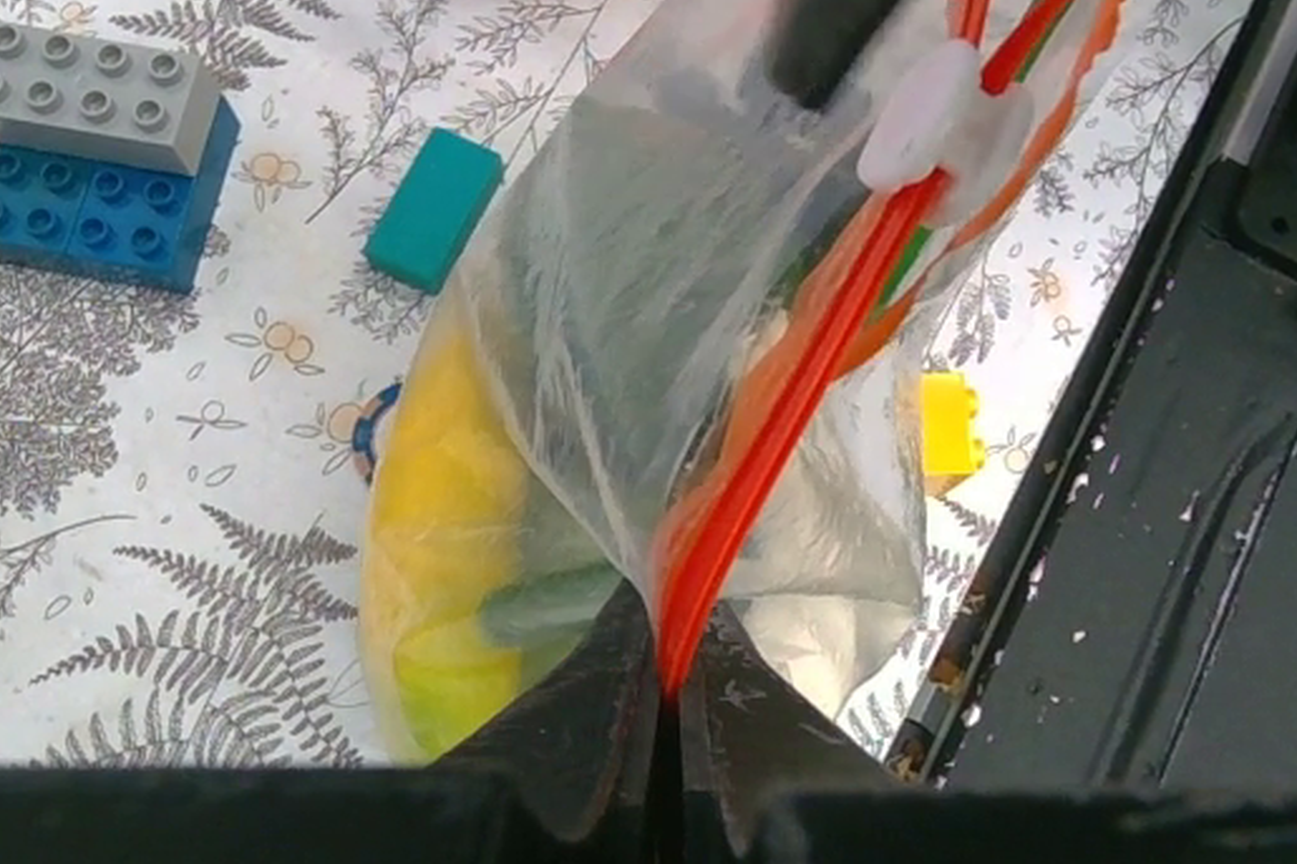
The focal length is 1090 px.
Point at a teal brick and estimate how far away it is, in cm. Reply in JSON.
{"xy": [434, 210], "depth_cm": 34.8}
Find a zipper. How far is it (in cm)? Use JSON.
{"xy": [794, 401], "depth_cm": 10.5}
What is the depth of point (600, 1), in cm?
38.8
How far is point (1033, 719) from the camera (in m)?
0.34
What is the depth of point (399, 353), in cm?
34.8
